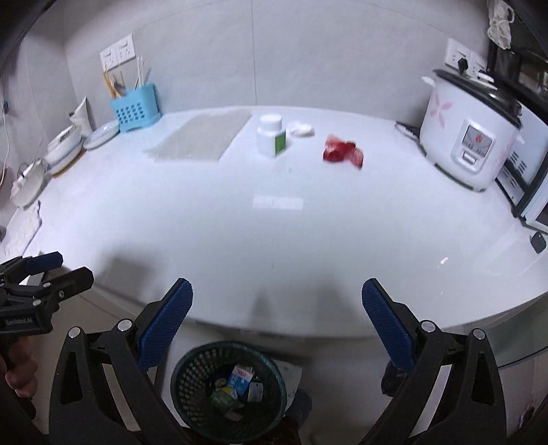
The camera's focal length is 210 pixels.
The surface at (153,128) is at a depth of 20 inches.
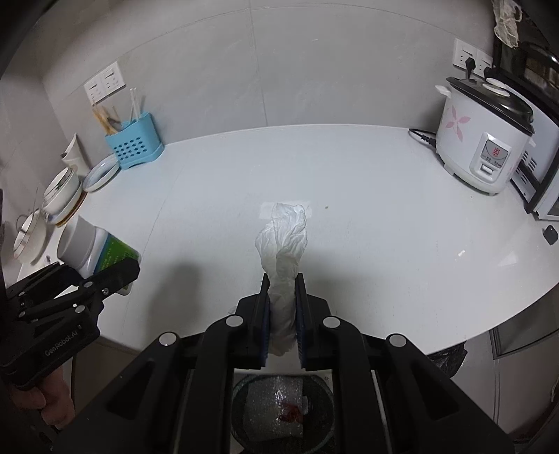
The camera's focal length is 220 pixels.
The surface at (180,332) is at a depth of 9 inches.
